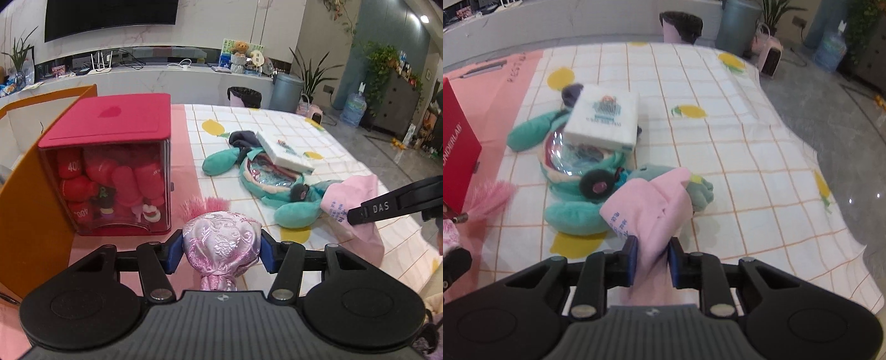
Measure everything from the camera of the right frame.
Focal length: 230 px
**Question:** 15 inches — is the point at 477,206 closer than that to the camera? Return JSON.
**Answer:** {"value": true}

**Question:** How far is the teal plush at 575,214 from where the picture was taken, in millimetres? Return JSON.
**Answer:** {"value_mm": 186}

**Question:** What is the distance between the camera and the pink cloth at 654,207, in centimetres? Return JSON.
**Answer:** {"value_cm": 13.3}

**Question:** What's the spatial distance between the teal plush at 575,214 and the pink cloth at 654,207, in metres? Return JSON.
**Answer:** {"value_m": 0.087}

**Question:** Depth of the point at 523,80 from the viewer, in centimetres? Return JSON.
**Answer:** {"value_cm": 32.0}

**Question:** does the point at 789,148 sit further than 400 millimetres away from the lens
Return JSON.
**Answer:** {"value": false}

